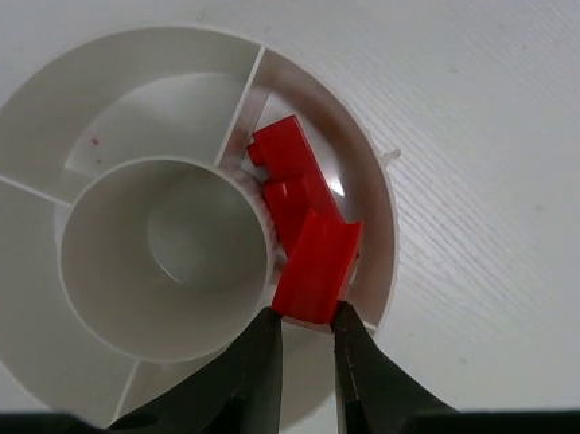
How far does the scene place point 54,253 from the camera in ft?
0.79

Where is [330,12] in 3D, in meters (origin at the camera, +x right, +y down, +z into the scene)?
(0.020, -0.101, 0.269)

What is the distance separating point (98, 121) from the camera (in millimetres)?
247

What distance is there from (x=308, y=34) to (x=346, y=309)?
17.5 cm

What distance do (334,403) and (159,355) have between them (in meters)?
0.15

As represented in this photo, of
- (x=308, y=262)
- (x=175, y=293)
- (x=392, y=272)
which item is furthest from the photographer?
(x=175, y=293)

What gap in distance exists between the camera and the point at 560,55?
0.889 ft

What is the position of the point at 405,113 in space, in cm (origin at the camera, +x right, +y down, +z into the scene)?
(6.0, -5.3, 27.3)

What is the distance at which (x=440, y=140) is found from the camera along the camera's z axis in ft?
0.90

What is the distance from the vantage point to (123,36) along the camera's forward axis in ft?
0.59

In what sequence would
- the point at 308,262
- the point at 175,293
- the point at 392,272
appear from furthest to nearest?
the point at 175,293
the point at 392,272
the point at 308,262

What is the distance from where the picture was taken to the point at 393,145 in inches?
10.79

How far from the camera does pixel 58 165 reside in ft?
0.77

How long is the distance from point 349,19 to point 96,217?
0.17 m

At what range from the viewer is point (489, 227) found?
27.7 centimetres

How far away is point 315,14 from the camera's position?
26.9 cm

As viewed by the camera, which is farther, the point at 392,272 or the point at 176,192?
the point at 176,192

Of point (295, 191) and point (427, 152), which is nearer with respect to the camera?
point (295, 191)

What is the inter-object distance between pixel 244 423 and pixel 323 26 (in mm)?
233

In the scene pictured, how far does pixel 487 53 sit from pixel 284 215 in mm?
147

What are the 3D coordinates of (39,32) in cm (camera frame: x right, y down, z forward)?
(-12.0, -8.8, 26.9)

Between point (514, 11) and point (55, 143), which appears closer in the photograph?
point (55, 143)

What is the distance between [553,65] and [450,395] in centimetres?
18.6
